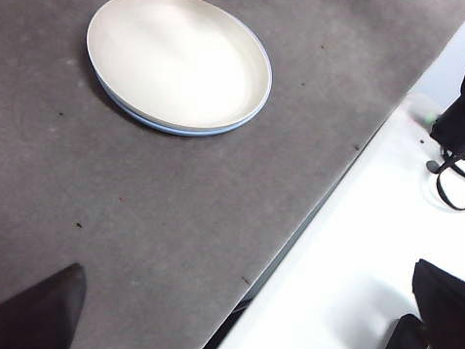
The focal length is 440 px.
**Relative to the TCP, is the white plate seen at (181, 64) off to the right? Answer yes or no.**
No.

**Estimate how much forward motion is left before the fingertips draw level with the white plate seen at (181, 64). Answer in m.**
Approximately 0.420 m.

